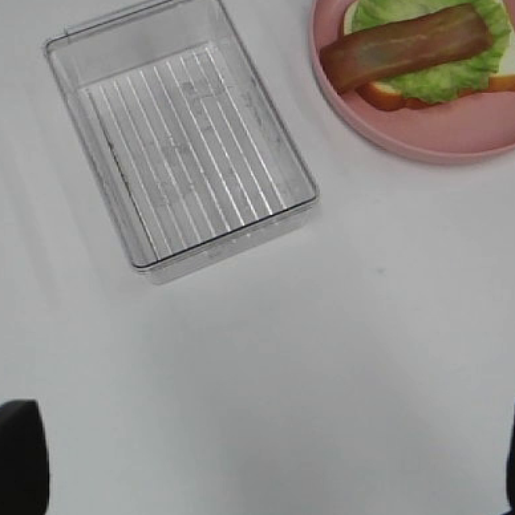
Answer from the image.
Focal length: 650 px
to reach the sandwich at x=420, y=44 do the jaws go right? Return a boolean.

true

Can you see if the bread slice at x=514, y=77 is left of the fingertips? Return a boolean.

false

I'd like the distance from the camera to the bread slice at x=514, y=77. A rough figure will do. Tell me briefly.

That's 494 mm.

